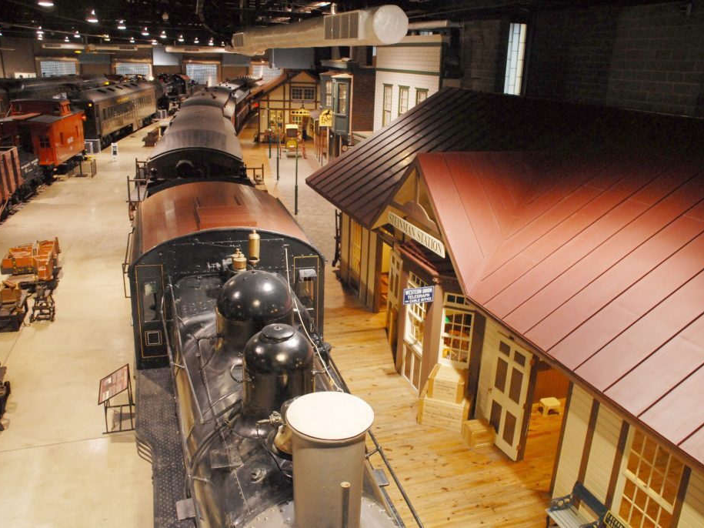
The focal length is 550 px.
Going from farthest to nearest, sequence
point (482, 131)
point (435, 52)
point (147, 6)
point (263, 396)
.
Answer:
point (147, 6) → point (435, 52) → point (482, 131) → point (263, 396)

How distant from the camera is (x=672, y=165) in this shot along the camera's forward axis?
25.0 ft

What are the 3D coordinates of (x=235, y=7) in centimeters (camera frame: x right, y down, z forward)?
(-392, -861, 1840)

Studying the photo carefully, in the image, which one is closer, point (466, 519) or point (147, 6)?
point (466, 519)

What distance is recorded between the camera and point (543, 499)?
8575mm

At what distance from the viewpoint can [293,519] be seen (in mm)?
4764

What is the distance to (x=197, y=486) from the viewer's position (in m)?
5.94

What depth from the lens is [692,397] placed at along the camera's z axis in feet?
16.8

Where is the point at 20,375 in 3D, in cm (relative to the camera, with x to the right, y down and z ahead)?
(-708, 237, 1173)

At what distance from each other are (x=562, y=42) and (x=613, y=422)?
8.24 meters

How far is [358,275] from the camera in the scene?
16078 mm

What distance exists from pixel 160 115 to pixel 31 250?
44.4 meters

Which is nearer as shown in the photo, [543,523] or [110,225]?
[543,523]

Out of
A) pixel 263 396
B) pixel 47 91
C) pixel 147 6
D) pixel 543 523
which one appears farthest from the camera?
pixel 47 91

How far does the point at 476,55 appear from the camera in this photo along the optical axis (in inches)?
559

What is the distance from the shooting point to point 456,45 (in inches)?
579

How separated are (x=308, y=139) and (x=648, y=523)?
141 ft

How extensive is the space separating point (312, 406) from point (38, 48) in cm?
6370

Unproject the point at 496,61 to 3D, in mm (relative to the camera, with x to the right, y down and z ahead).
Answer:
(3548, -4973, 13425)

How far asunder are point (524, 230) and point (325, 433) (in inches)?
218

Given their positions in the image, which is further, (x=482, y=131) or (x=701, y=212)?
(x=482, y=131)

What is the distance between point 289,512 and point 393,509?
1.03 metres

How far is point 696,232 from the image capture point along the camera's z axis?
6466 millimetres
